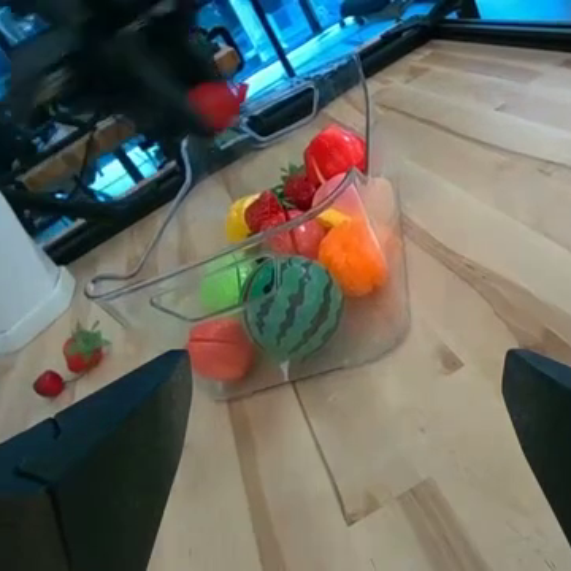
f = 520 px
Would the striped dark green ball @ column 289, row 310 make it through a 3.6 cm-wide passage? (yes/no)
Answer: No.
